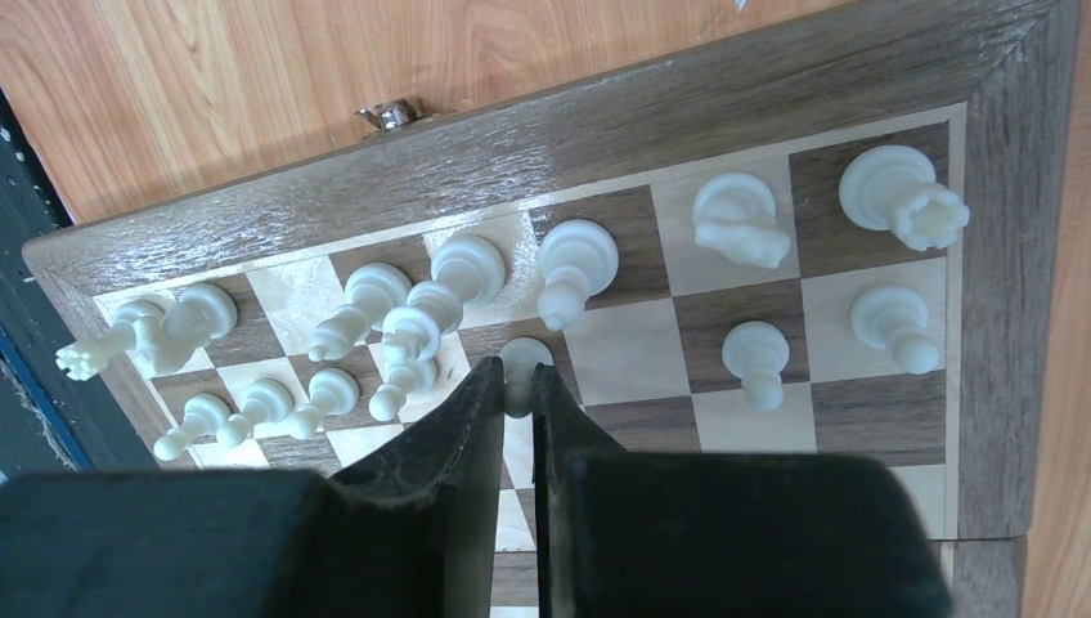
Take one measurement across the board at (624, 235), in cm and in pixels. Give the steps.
True size: about 21.9 cm
Opposite edges: (187, 195), (1050, 275)
Size in the image = sqrt((1050 - 187)^2 + (275 - 195)^2) = 867 px
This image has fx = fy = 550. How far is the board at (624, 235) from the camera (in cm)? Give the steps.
Distance from the camera = focal length * true size / size in the image = 550 * 21.9 / 867 = 13.9 cm
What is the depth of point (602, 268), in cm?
13.2
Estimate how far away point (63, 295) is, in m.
0.19
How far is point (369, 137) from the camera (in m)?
0.16
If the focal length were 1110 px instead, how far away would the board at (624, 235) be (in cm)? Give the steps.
Distance from the camera = focal length * true size / size in the image = 1110 * 21.9 / 867 = 28.0 cm
